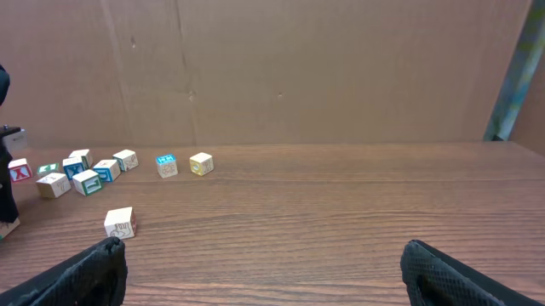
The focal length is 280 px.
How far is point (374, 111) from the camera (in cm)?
61.0
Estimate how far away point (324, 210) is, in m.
0.409
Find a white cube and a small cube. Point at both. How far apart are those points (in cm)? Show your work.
White cube: pixel (125, 157), depth ≈ 52.3 cm
Small cube: pixel (201, 162), depth ≈ 50.1 cm
Gap across the image ≈ 15.1 cm
Depth gap = 52.3 - 50.1 = 2.2 cm
Distance = sqrt(gap across the image^2 + depth gap^2) = sqrt(15.1^2 + 2.2^2) = 15.3 cm
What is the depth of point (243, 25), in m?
0.537
